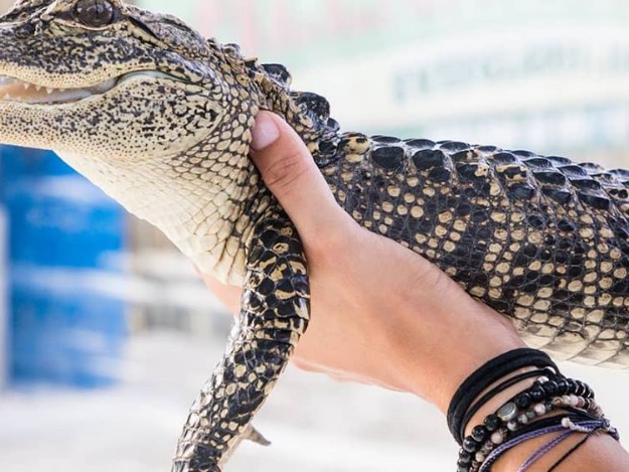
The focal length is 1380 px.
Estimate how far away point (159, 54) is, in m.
1.794
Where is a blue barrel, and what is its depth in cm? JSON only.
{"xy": [61, 274], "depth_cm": 433.2}
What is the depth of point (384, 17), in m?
3.323
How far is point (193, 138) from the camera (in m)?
1.818
